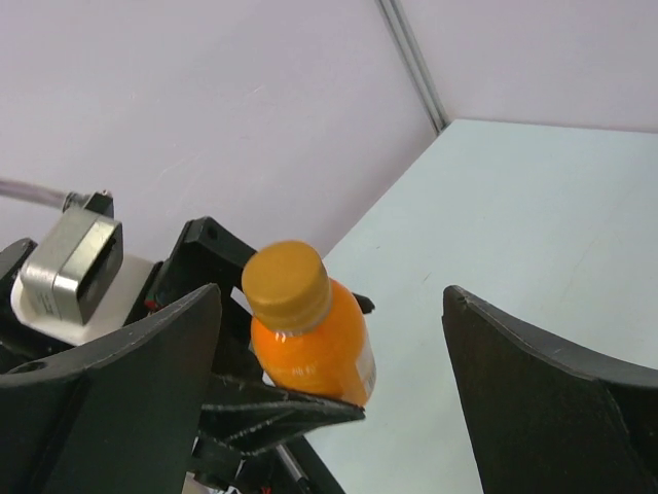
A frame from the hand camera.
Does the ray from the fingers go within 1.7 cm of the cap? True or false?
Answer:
false
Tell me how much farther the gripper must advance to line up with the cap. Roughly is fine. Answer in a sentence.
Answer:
Counting only the direction the gripper points, the cap is ahead of the jaw tips by 2 cm.
